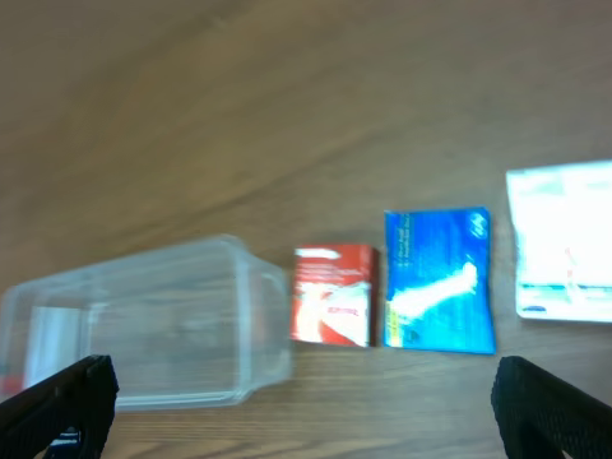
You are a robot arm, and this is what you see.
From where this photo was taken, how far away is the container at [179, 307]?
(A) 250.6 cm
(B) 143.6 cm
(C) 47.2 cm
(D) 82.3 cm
C
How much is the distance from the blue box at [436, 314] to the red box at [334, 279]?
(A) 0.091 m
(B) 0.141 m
A
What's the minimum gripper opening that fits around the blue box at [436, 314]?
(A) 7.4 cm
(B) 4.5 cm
A
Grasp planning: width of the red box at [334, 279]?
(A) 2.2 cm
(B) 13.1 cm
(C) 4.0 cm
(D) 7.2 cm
D
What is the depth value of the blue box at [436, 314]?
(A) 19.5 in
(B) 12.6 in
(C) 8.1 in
B
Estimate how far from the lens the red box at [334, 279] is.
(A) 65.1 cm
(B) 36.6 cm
B
